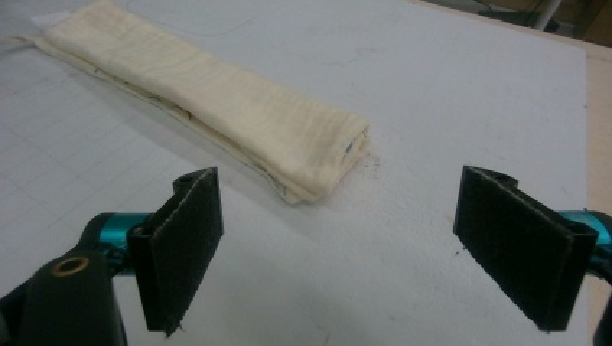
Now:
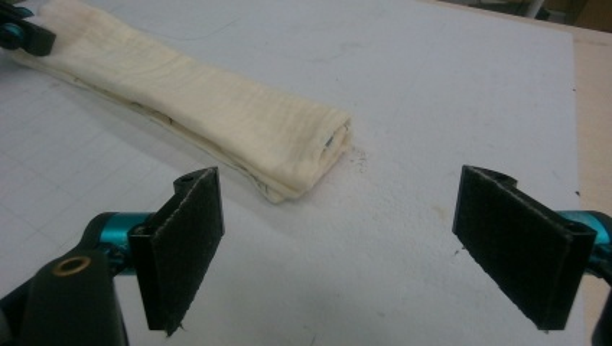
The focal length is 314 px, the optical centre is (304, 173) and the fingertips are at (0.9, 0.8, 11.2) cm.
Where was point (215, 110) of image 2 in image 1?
[237, 109]
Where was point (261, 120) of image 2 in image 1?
[282, 122]
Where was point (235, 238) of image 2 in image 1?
[252, 237]
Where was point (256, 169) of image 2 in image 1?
[276, 171]
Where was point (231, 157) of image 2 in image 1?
[251, 157]
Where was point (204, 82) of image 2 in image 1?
[225, 81]
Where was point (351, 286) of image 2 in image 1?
[364, 289]
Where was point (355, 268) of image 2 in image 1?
[368, 272]
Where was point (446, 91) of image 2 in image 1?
[459, 101]
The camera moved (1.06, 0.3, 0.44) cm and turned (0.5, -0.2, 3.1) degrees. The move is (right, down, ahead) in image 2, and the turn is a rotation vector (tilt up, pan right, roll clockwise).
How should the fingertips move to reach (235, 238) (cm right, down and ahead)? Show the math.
Match in image 1: (252, 237)
Lens distortion: small
With the camera's turn undone = (252, 237) rotated by (-0.5, 0.2, -3.1) degrees = (257, 243)
Disparity in x = 257 - 235 = 22 px
Pixels from centre = 257 - 304 = -47 px
Depth = (focal length · move right - pixels from centre · move ahead) / disparity = (314 · 1.06 - (-47) · 0.44) / 22 = (332.84 - (-20.68)) / 22 = 353.52 / 22 = 16.1 cm
Right of the camera = (x - centre x) · depth / focal length = (235 - 304) · 16.1 / 314 = -3.5 cm
Down from the camera = (y - centre y) · depth / focal length = (238 - 173) · 16.1 / 314 = 3.3 cm
From the fingertips = (right, down, depth) - fingertips = (-3.5, 3.3, 16.1) - (0.9, 0.8, 11.2) = (-4.4, 2.5, 4.9) cm
Between the fingers? no
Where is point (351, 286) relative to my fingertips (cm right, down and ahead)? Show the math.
Match in image 1: (364, 289)
Lens distortion: small
With the camera's turn undone = (364, 289) rotated by (-0.5, 0.2, -3.1) degrees = (372, 289)
Disparity in x = 372 - 351 = 21 px
Pixels from centre = 372 - 304 = 68 px
Depth = (focal length · move right - pixels from centre · move ahead) / disparity = (314 · 1.06 - 68 · 0.44) / 21 = (332.84 - 29.92) / 21 = 302.92 / 21 = 14.4 cm
Right of the camera = (x - centre x) · depth / focal length = (351 - 304) · 14.4 / 314 = 2.2 cm
Down from the camera = (y - centre y) · depth / focal length = (286 - 173) · 14.4 / 314 = 5.2 cm
From the fingertips = (right, down, depth) - fingertips = (2.2, 5.2, 14.4) - (0.9, 0.8, 11.2) = (1.3, 4.4, 3.2) cm
Between the fingers? no
